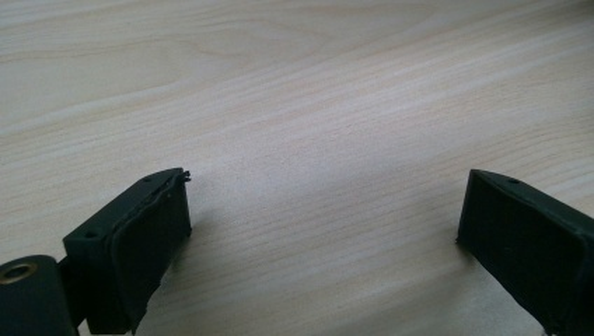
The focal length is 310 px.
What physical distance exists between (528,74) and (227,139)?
0.130 meters

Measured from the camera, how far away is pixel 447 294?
0.299ft

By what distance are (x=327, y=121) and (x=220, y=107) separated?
0.143ft

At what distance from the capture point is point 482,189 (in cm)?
7.8

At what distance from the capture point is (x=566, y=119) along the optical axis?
11.9cm

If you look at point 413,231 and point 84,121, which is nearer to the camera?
point 413,231

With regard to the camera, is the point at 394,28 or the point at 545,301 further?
the point at 394,28

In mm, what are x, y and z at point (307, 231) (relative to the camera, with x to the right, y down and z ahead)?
(3, 21, 100)

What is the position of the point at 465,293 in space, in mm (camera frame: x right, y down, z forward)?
(51, 38, 91)

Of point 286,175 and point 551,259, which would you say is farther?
point 286,175

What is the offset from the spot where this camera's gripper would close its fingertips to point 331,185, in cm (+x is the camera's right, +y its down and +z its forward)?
(0.2, -0.1, -0.6)

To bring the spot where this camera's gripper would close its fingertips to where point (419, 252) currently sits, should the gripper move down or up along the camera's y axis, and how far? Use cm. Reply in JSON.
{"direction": "down", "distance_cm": 2.0}

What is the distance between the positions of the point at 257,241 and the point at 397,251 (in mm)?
45

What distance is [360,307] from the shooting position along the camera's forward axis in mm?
90

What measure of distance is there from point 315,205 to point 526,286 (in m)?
0.060

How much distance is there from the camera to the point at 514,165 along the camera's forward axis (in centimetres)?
11.0

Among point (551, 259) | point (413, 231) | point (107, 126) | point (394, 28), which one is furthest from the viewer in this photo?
point (394, 28)

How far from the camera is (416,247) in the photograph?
0.098m

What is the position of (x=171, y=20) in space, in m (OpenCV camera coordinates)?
(-0.061, -0.073, 0.148)

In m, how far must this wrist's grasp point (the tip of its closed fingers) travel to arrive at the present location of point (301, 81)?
0.048

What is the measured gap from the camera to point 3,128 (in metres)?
0.120

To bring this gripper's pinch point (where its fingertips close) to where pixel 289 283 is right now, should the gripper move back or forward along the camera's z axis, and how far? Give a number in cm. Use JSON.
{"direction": "back", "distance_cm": 2.0}

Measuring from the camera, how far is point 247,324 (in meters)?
0.089

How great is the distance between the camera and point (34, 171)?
0.366 ft

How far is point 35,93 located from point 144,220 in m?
0.108

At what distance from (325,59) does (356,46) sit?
16mm

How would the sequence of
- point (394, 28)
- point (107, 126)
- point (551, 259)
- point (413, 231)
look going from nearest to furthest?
point (551, 259) → point (413, 231) → point (107, 126) → point (394, 28)
